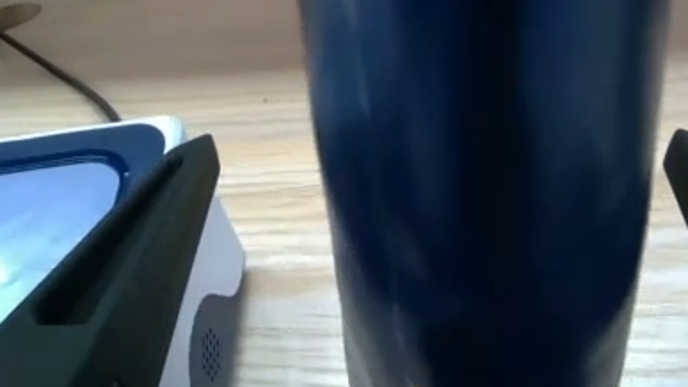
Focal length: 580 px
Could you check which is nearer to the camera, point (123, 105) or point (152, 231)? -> point (152, 231)
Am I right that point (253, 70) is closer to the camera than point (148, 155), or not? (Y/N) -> N
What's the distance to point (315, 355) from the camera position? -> 7.4 inches
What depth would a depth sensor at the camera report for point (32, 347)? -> 2.9 inches
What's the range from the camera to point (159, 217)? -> 3.8 inches
